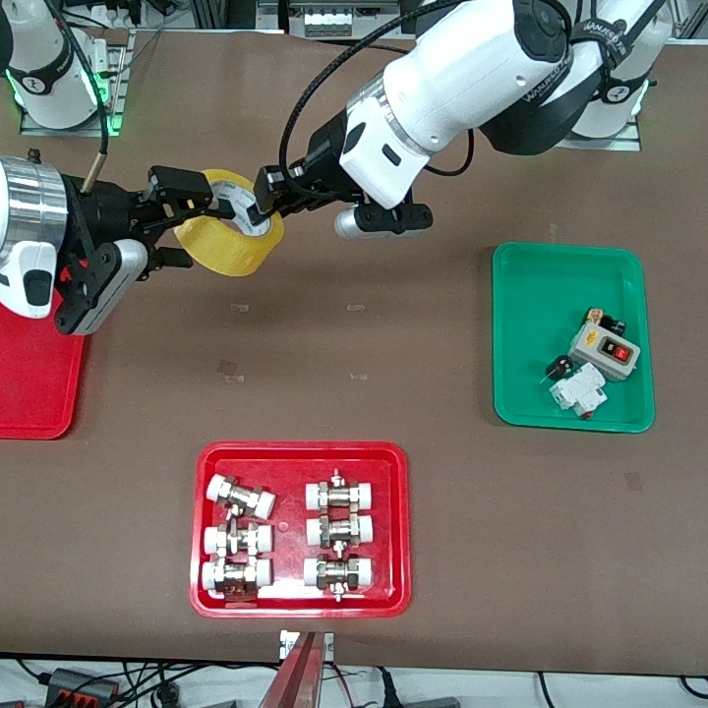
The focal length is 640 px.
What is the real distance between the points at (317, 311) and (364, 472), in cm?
29.7
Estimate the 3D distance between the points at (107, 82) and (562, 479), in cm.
114.9
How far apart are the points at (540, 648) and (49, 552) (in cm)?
77.1
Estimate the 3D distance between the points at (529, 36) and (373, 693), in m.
0.883
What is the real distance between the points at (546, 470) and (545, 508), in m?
0.062
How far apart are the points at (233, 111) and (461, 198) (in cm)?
48.2
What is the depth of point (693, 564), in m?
1.005
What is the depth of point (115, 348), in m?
1.122
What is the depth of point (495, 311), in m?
1.126
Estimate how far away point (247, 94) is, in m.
1.284
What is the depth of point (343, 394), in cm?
109.8
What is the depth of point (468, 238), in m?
1.192
